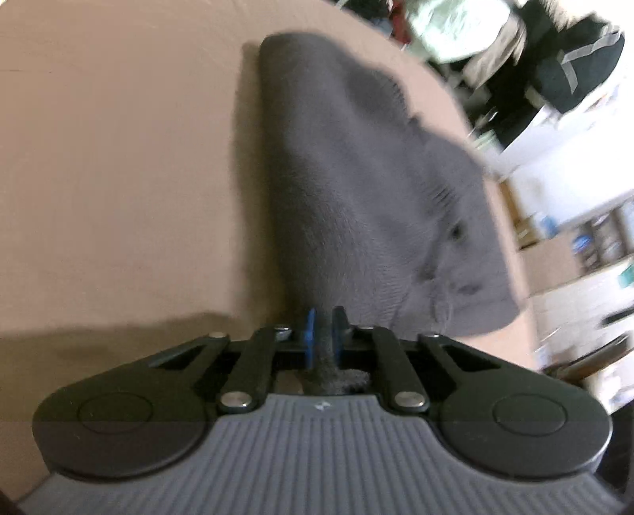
Are the camera and point <141, 327> less than 31 cm apart?
Answer: yes
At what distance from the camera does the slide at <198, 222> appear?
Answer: I don't see any slide in this image.
distance camera the tan table at <119, 178>
Answer: The depth of the tan table at <119, 178> is 15.2 cm.
